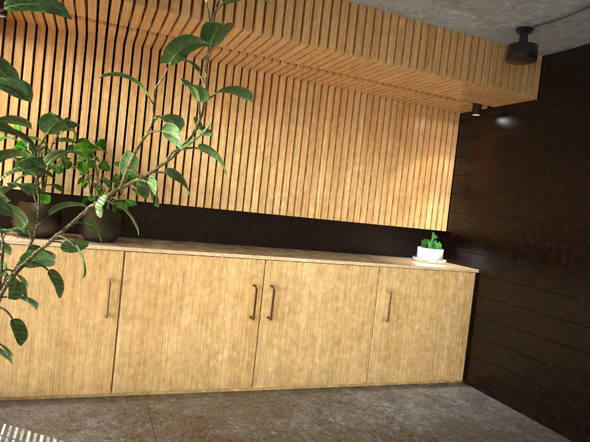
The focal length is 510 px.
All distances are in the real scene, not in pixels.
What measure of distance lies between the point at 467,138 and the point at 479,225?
1.06 metres

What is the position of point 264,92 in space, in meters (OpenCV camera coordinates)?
(-0.31, -1.31, 5.19)

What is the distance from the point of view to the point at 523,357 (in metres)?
4.95

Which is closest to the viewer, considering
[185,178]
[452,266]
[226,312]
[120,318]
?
[120,318]

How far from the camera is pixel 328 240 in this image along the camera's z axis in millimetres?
5811

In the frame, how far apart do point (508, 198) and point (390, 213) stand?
126cm

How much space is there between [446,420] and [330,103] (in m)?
3.32

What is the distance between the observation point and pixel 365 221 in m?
5.74

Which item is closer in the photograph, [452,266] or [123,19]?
[123,19]

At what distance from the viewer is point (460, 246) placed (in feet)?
19.4

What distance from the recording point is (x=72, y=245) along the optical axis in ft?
7.82

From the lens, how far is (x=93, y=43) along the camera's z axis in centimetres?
457

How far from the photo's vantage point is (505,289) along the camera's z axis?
17.2ft

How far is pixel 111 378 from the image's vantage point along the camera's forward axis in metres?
4.26

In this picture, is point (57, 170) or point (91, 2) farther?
point (57, 170)

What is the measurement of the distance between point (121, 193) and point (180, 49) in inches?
96.4

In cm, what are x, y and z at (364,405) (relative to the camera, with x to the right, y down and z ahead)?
(64, 170, 470)

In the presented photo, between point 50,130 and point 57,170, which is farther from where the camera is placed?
point 57,170

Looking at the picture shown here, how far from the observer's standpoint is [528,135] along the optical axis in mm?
5137

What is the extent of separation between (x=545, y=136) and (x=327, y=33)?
2.39 m

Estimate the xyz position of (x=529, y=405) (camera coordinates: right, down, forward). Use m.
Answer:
(2.23, 1.75, 4.84)

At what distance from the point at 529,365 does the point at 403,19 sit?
3421mm

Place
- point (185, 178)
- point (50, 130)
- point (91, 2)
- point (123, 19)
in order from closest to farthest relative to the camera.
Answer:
point (50, 130)
point (91, 2)
point (123, 19)
point (185, 178)
